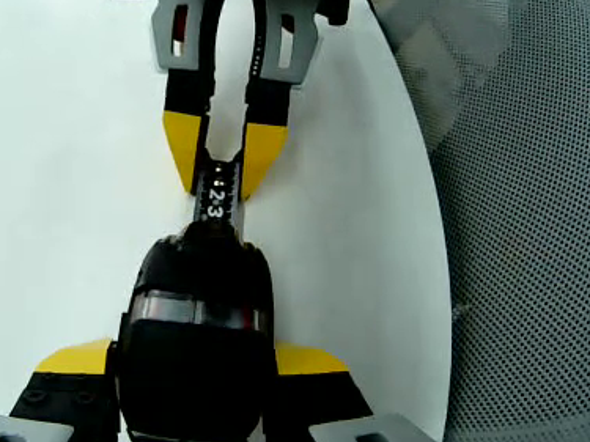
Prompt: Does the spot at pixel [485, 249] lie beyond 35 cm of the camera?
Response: no

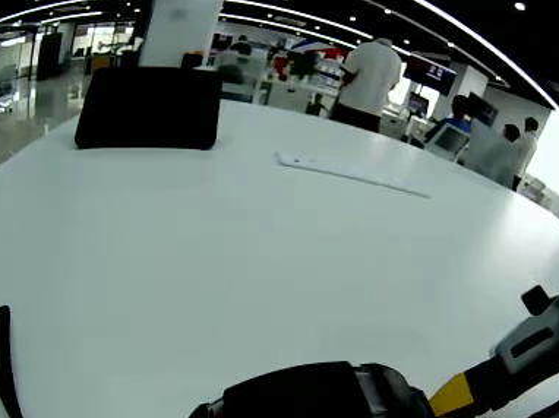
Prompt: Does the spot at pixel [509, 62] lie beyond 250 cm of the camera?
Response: yes

